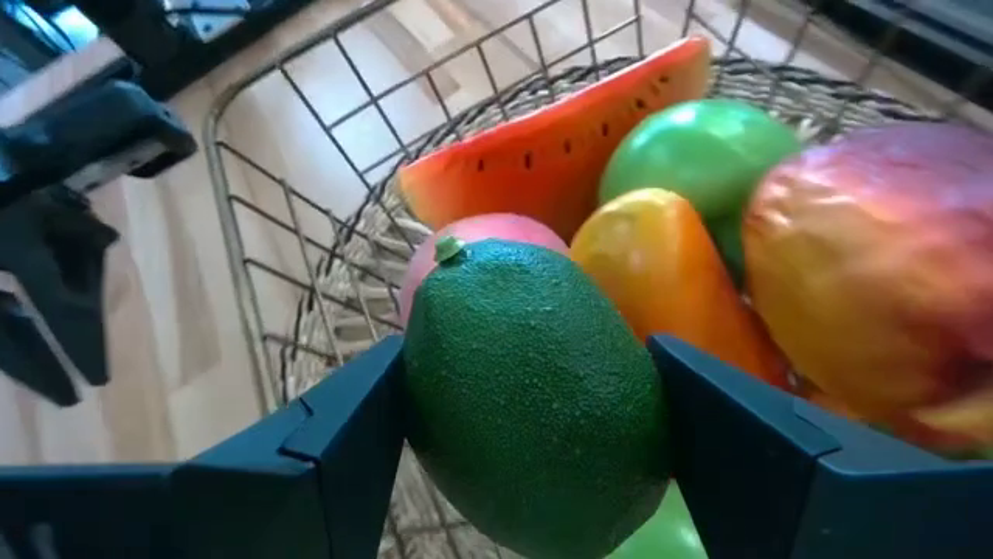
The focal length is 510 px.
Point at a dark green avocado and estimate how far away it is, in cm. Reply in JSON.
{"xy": [536, 396], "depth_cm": 8.3}
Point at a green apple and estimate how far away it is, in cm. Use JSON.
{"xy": [706, 148], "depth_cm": 18.5}
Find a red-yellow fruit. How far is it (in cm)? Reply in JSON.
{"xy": [883, 266], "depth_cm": 12.3}
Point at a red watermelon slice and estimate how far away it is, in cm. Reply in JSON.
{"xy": [543, 132], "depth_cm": 21.6}
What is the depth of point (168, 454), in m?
0.290
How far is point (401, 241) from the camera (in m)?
0.305
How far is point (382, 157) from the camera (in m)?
0.345
